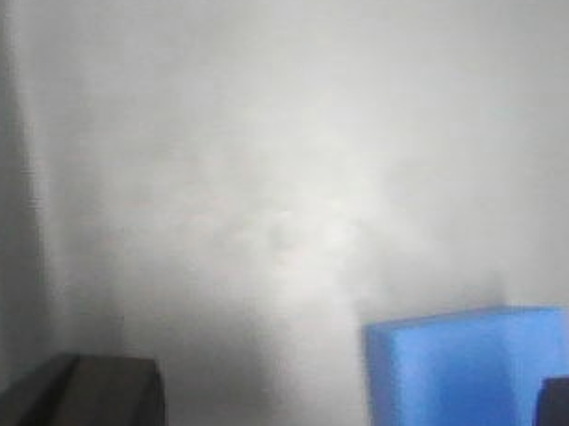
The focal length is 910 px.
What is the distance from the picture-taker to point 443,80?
21.3cm

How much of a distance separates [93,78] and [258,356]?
0.072 metres

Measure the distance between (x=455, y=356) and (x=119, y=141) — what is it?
0.292ft

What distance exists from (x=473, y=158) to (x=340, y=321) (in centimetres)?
4.9

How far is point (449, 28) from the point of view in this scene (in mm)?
214

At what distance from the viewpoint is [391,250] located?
0.209 metres

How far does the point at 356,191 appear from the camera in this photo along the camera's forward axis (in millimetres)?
211

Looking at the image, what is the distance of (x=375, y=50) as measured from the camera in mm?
214

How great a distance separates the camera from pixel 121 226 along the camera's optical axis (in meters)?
0.207

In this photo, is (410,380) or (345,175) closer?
(410,380)

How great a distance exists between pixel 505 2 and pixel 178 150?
0.275ft

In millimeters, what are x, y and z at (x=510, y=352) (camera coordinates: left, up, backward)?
(-44, -27, -176)

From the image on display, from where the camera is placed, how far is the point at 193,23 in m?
0.212

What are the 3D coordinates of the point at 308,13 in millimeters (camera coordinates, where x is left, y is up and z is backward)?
(-6, 46, -214)

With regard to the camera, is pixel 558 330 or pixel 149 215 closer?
pixel 558 330

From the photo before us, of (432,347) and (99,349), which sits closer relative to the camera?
(432,347)

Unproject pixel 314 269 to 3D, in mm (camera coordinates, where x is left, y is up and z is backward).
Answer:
(-7, -13, -209)

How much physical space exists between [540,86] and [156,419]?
0.437 feet

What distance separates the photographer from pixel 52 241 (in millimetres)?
205

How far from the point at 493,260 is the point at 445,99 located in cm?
3.9

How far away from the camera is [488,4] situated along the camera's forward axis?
0.214 meters
